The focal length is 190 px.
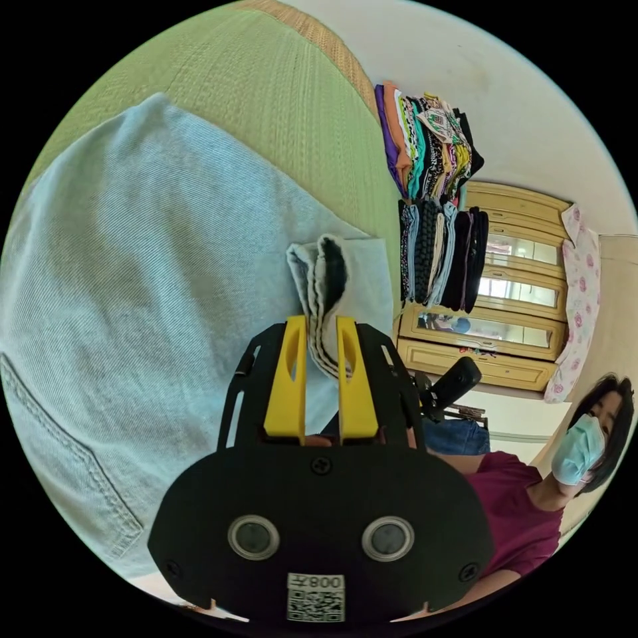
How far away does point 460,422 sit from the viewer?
1.103 m

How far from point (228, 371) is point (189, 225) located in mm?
125

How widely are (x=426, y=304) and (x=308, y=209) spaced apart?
87.1cm

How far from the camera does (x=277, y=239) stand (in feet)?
0.616

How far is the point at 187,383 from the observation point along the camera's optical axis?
0.383 ft

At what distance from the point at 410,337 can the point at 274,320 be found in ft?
7.262

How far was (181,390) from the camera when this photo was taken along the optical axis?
4.45 inches

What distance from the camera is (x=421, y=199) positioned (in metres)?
0.794

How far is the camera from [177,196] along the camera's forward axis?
92mm

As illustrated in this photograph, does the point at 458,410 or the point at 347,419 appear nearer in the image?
the point at 347,419

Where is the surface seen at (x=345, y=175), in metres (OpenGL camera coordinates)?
(0.052, 0.317, -0.321)

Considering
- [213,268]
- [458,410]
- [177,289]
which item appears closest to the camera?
[177,289]

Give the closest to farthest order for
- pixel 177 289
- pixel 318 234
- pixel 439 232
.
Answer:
pixel 177 289 → pixel 318 234 → pixel 439 232

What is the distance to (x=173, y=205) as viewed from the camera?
3.60 inches

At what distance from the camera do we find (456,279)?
2.462ft

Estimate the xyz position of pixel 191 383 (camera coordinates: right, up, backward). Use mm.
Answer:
(-100, -45, -120)

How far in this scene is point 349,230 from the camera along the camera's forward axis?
1.021 feet

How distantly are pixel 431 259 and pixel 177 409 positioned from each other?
3.204 feet

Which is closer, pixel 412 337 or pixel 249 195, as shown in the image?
pixel 249 195

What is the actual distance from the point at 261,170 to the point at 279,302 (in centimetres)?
13.9

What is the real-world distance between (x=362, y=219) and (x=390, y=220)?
1.064 feet

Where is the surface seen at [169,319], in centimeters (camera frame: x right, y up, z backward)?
(-10.6, 0.4, -10.4)

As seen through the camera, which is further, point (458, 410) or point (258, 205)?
point (458, 410)
